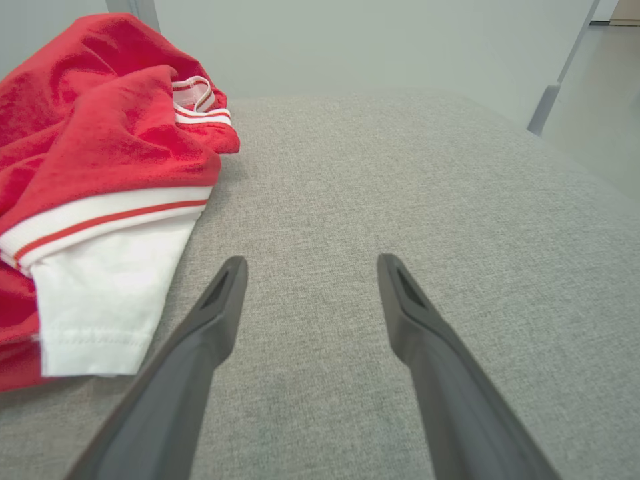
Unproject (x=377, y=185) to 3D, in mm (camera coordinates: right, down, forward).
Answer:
(43, -42, 255)

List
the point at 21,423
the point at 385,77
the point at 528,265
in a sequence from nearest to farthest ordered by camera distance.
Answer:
the point at 21,423
the point at 528,265
the point at 385,77

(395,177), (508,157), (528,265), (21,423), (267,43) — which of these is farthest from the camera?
(267,43)

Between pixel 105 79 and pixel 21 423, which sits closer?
pixel 21 423

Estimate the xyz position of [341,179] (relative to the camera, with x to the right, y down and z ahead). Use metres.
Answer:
(0.017, -0.047, 0.257)

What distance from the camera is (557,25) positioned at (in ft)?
2.537

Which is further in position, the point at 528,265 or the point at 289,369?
the point at 528,265

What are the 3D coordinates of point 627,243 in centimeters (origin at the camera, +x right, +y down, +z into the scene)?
(21.5, 0.3, 23.5)

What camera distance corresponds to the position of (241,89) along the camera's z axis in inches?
26.40

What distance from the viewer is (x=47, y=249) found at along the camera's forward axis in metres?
0.131

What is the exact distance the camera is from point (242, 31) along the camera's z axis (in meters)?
0.604

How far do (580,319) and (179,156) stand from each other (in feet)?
0.811

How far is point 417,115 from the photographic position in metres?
0.367

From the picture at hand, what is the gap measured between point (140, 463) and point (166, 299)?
13.2cm

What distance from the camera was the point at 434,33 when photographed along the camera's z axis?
707 millimetres

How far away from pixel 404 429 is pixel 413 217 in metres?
0.135

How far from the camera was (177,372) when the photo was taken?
0.211ft

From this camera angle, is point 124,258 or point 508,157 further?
point 508,157

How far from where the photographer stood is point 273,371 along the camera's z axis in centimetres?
15.1

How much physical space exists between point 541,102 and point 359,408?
106.7 centimetres

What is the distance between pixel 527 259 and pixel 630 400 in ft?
0.284

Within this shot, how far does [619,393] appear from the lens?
16.1cm

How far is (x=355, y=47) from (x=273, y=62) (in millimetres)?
175
